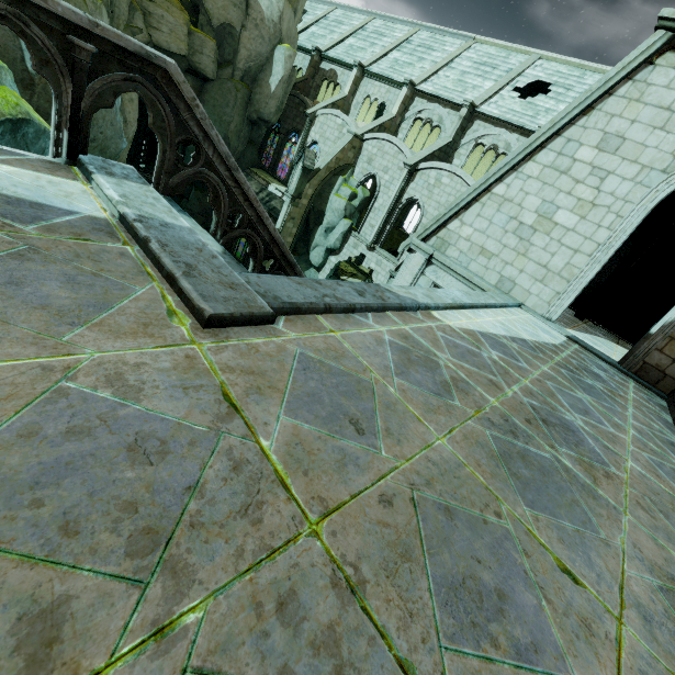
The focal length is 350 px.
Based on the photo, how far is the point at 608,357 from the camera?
8.29 m

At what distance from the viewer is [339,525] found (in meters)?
1.49

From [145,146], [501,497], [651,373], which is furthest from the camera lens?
[145,146]

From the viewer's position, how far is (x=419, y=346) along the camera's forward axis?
3626mm

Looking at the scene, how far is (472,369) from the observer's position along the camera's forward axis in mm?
3756

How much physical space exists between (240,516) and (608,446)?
3995 mm

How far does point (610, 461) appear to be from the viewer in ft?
11.0

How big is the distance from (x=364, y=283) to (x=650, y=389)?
7.21m

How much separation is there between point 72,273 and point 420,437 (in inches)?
93.2

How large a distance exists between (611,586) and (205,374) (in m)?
2.51

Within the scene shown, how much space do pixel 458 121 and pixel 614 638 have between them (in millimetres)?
30420

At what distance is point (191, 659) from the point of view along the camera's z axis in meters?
0.95

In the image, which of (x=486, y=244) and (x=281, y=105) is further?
(x=281, y=105)

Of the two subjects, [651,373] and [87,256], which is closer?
[87,256]

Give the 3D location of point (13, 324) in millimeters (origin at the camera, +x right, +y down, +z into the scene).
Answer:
(-1479, -59, 1601)

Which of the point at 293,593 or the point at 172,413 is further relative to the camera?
the point at 172,413

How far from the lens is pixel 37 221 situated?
2.39 meters

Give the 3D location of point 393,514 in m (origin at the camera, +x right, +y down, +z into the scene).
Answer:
(0.27, 0.84, 1.67)

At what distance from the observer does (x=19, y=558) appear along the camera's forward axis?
0.96 meters

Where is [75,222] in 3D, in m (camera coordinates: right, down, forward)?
(-1.94, -0.85, 2.60)

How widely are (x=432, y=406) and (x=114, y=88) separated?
415 centimetres

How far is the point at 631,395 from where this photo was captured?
6.21 m

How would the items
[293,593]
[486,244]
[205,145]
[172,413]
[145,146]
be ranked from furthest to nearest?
[145,146] > [486,244] > [205,145] > [172,413] > [293,593]
